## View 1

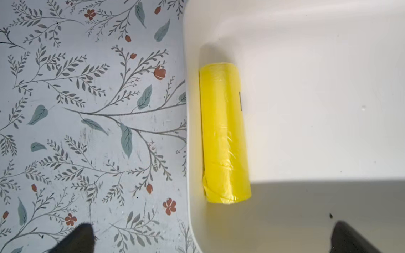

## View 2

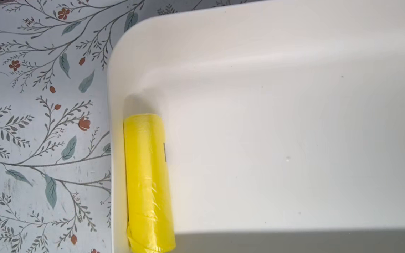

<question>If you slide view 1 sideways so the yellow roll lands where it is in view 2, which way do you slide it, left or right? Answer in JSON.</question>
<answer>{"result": "left"}</answer>
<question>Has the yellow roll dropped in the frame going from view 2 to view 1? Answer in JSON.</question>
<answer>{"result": "no"}</answer>
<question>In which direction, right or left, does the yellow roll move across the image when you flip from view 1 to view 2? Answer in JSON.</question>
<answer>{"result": "left"}</answer>
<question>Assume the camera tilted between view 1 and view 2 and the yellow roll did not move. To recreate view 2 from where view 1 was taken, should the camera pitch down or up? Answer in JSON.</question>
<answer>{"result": "up"}</answer>
